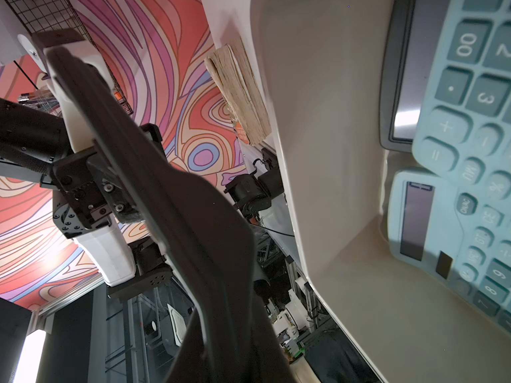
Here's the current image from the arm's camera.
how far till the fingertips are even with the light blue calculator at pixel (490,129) 6 centimetres along the approach axis.
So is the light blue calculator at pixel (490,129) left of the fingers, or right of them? Going by the photo, right.
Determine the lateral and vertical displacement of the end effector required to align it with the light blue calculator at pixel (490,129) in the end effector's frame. Move the gripper 14 centimetres to the right and 6 centimetres up.
